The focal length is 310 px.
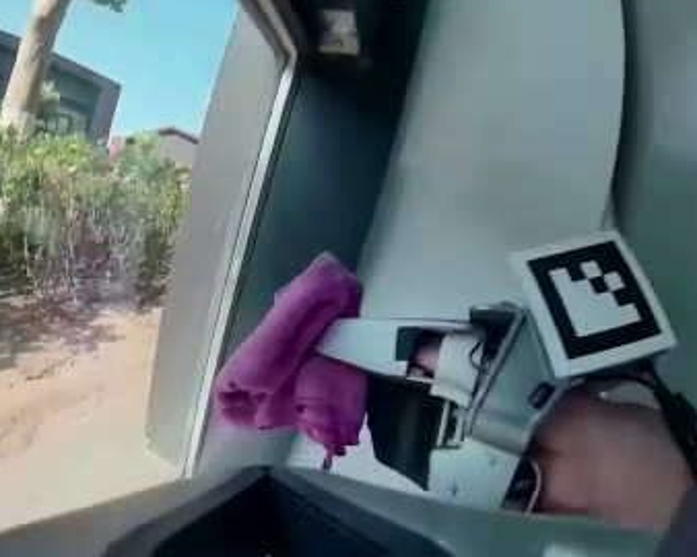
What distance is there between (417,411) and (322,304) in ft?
0.281

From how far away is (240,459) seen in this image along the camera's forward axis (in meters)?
0.357

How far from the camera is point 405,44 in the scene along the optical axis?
0.313 meters

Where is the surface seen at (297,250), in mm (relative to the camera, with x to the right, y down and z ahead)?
(-51, -29, 322)

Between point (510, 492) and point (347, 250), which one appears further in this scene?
point (347, 250)

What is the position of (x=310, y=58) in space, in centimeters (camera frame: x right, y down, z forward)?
(-2.9, -23.4, 30.1)

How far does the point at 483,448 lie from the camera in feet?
0.430

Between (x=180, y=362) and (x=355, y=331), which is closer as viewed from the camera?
(x=355, y=331)

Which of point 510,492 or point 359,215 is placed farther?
point 359,215

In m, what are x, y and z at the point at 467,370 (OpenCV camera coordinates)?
(0.058, 0.043, 0.148)

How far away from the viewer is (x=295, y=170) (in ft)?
1.034

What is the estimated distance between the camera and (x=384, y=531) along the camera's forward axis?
6.1 cm

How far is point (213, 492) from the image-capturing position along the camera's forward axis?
0.227 feet

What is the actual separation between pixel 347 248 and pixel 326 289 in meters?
0.146

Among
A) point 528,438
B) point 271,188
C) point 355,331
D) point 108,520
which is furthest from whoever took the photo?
point 271,188

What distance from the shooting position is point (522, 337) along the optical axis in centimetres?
13.8

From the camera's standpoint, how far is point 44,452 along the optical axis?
35.0 centimetres

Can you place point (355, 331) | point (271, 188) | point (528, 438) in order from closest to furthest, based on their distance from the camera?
point (528, 438)
point (355, 331)
point (271, 188)

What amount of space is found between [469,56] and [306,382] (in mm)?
395

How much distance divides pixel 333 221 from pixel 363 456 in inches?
11.07

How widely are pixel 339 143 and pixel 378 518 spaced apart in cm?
32.3

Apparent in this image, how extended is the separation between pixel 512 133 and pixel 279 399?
0.364 m

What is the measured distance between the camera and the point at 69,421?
467 millimetres
